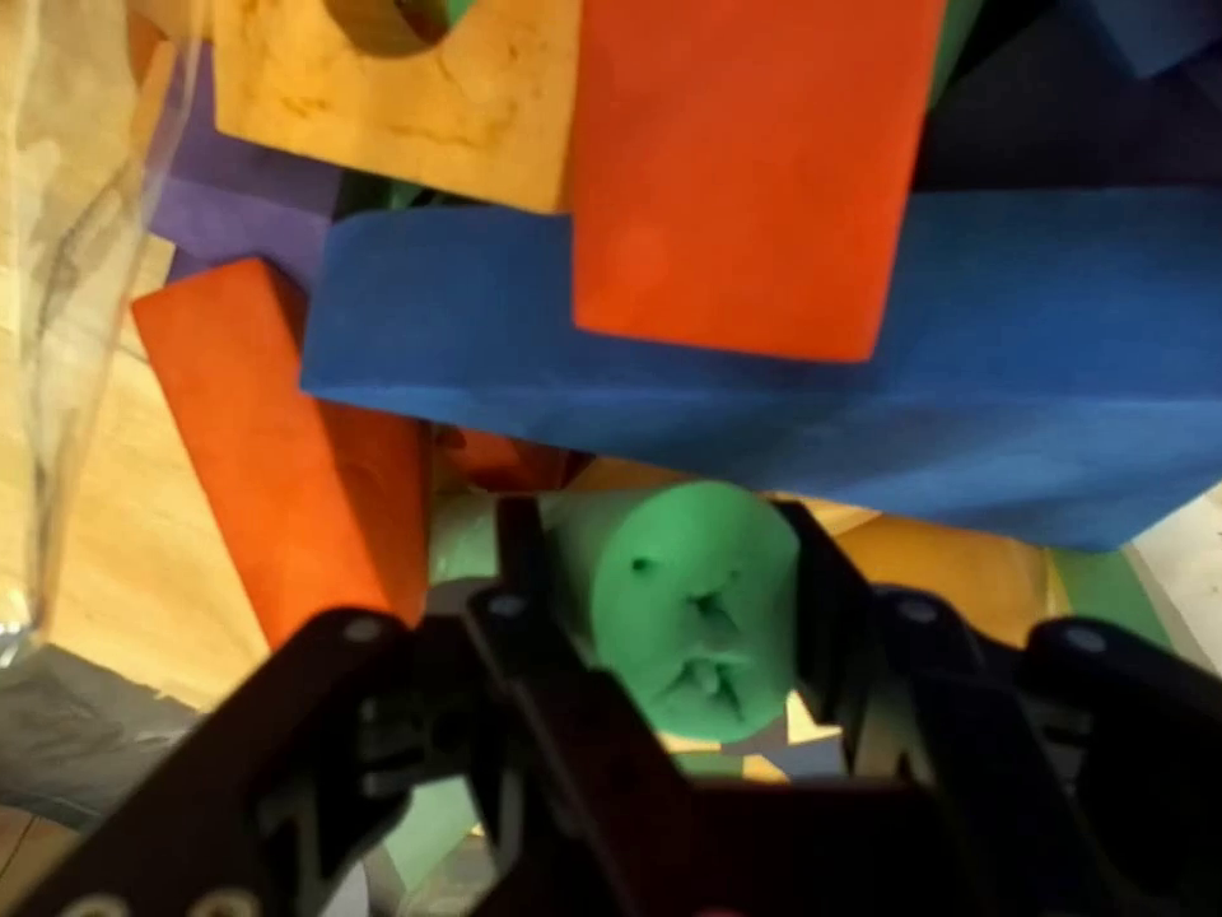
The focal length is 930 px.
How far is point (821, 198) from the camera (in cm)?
9.9
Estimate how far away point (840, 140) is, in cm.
9.5
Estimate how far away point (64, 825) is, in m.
2.198
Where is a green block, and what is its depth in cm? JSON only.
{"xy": [698, 599], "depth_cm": 14.3}
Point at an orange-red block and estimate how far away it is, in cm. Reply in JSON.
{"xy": [749, 180], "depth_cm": 10.0}
